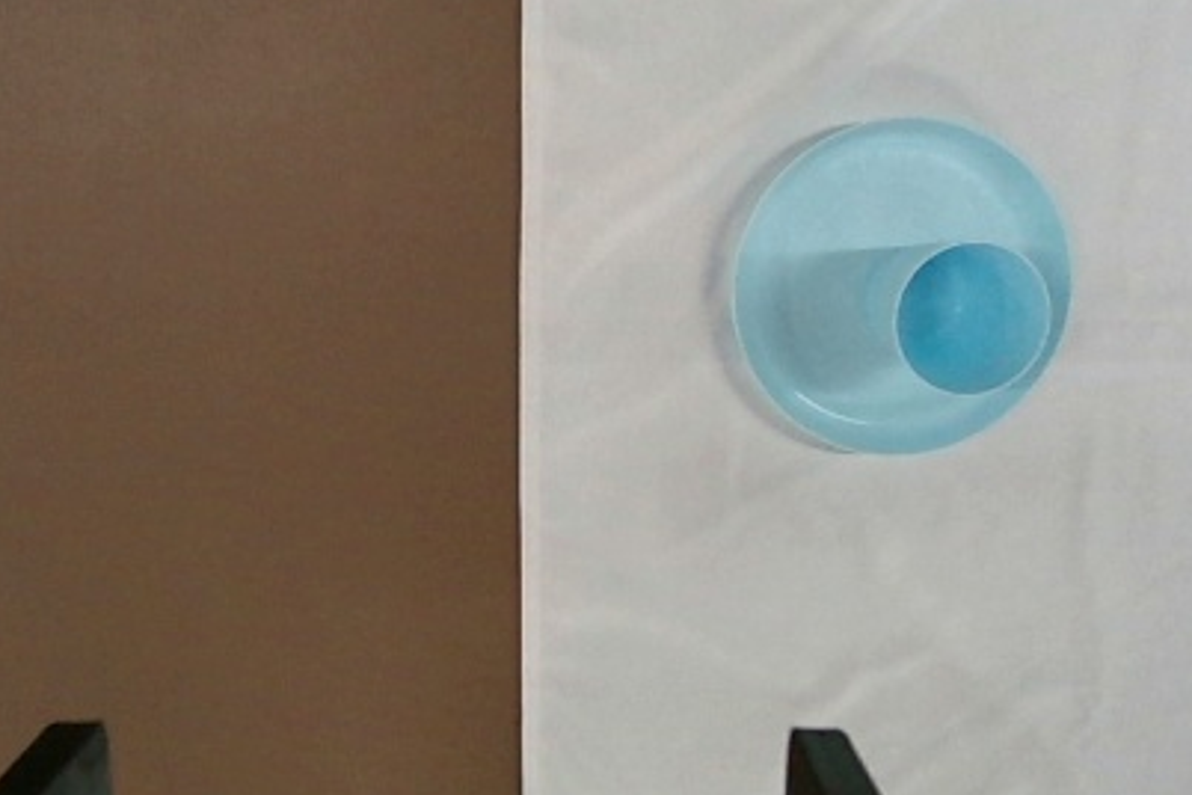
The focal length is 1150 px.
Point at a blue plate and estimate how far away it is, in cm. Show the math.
Pixel: (888, 182)
Edges: (733, 286), (1068, 286)
Span in the image = 1068 - 733 = 335 px
True span: about 18.6 cm
Distance = focal length * true span / span in the image = 1150 * 18.6 / 335 = 63.9 cm
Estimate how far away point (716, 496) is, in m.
0.66
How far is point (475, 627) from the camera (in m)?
0.68
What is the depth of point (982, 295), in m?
0.60
